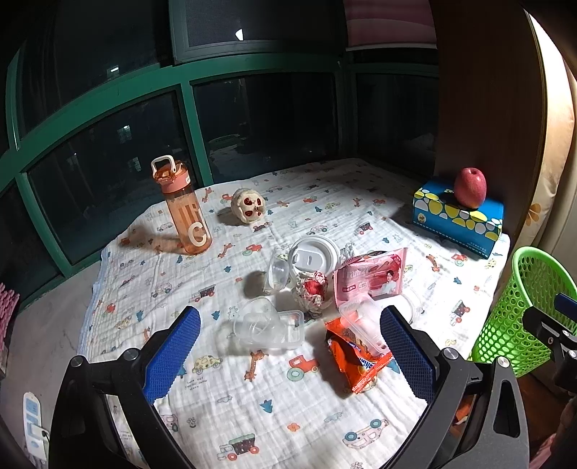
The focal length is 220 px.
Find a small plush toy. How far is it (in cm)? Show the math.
Location: (247, 206)
Opposite edges: (234, 192), (260, 217)
Size in pixels = √((260 − 234)² + (217 − 192)²) = 36 px
True size ≈ 9.4 cm
Distance = focal length × true size ÷ size in pixels = 220 × 9.4 ÷ 36 = 57.4 cm
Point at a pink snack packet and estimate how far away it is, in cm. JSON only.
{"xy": [371, 276], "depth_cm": 31.3}
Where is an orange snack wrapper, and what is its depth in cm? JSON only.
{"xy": [355, 355], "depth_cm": 23.4}
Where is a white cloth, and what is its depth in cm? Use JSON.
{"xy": [252, 397], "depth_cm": 23.6}
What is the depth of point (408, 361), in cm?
7.4
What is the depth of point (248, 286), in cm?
40.0
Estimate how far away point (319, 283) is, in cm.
32.2
